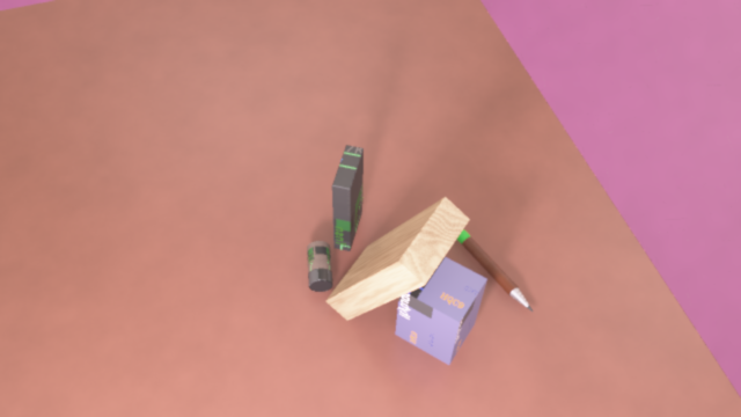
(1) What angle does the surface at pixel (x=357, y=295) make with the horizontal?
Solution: around 90 degrees
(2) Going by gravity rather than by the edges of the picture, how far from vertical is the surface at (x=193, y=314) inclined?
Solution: around 90 degrees
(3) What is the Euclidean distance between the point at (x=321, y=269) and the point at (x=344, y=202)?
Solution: around 8.1 centimetres
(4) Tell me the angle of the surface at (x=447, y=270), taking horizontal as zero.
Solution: around 0 degrees
